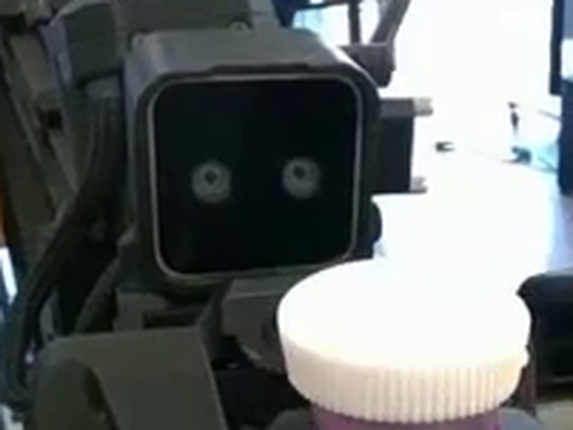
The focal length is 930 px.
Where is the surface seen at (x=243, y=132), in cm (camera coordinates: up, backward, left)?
(1.6, -18.7, 0.8)

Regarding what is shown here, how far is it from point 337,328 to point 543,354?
4.42 inches

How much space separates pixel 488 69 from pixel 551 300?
177.23 inches

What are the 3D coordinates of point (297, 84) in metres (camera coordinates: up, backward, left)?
(0.025, -0.186, -0.003)

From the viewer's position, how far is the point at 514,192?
3.974m

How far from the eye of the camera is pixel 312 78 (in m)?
0.186

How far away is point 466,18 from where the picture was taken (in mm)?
4476

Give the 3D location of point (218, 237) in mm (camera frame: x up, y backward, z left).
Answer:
(-5, -193, 14)

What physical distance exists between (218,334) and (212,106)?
0.045 metres

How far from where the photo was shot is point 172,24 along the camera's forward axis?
9.63 inches

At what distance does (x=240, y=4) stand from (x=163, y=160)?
0.081 metres

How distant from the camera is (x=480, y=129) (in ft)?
14.812

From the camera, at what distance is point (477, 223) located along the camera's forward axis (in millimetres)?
3648

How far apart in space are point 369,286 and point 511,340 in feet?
0.059

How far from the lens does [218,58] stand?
188 mm

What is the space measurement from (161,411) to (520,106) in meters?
4.543

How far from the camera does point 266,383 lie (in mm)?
180

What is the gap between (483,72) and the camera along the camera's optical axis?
4.528 metres
